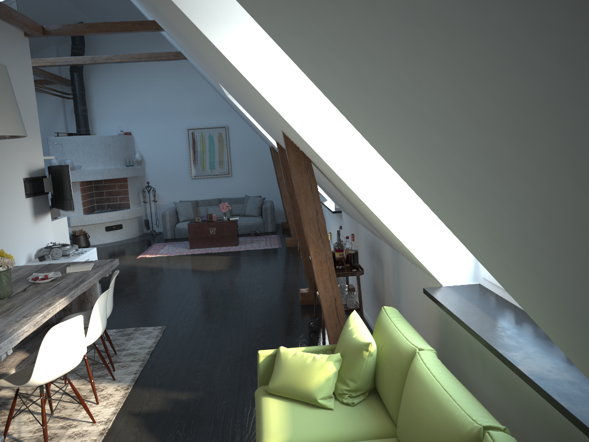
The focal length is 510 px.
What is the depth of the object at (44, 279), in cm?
422.7
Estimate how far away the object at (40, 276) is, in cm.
441.6
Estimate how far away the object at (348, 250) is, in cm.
443.8
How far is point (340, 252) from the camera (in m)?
4.290
